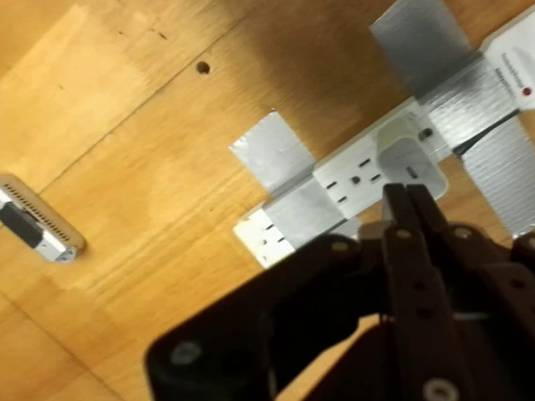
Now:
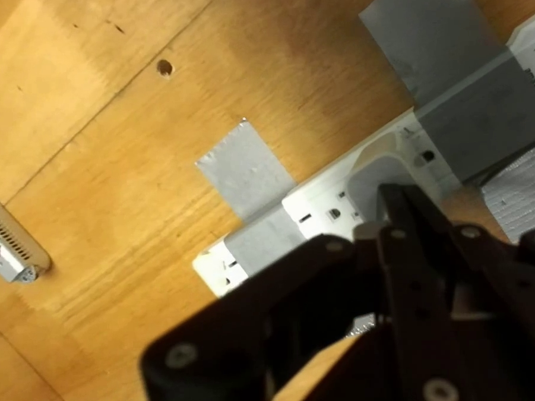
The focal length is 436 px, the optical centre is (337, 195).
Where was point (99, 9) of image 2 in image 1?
[144, 19]
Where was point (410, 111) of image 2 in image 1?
[412, 99]
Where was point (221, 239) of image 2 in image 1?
[257, 208]
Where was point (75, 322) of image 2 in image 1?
[106, 296]
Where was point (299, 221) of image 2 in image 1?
[327, 188]
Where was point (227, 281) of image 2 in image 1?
[264, 242]
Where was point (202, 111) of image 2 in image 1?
[236, 104]
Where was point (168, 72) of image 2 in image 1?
[206, 71]
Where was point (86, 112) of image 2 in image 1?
[127, 107]
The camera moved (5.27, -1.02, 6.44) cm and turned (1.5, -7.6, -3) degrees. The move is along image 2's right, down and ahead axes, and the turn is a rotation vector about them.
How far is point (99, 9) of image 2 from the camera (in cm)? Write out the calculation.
In image 1: (144, 19)
Lens distortion: small
Corrected for the turn = (144, 19) rotated by (-1.5, 7.6, 3) degrees = (220, 32)
Shift in x = 220 - 99 = 121 px
Pixels from centre = 220 - 337 = -117 px
Depth = (focal length × move right - pixels from centre × move ahead) / shift = (436 × 5.27 - (-117) × 6.44) / 121 = (2297.72 - (-753.48)) / 121 = 3051.2 / 121 = 25.2 cm
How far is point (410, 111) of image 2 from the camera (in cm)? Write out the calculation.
In image 1: (412, 99)
Lens distortion: small
Corrected for the turn = (412, 99) rotated by (-1.5, 7.6, 3) degrees = (478, 114)
Shift in x = 478 - 410 = 68 px
Pixels from centre = 478 - 337 = 141 px
Depth = (focal length × move right - pixels from centre × move ahead) / shift = (436 × 5.27 - 141 × 6.44) / 68 = (2297.72 - 908.04) / 68 = 1389.68 / 68 = 20.4 cm
